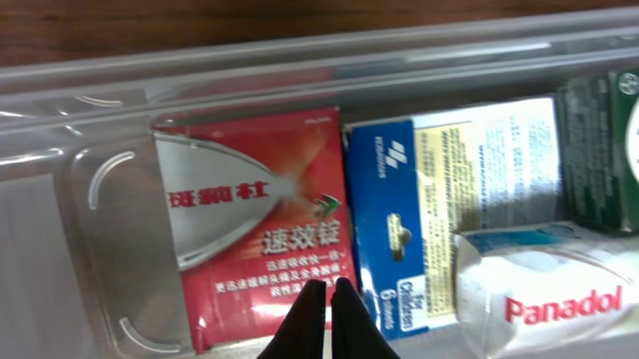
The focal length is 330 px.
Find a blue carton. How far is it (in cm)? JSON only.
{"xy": [389, 209], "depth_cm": 13.1}
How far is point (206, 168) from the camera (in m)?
0.11
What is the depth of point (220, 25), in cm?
14.3
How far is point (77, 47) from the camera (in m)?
0.14
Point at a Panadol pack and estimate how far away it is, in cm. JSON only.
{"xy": [559, 299], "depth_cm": 12.5}
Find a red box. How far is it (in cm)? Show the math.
Location: (255, 219)
Opposite edges: (174, 241), (347, 213)
Size in the image = √((347 - 174)² + (241 - 213)²) = 175 px
Physical size ≈ 6.3 cm
Depth = focal length · physical size / size in the image = 330 · 6.3 / 175 = 11.9 cm
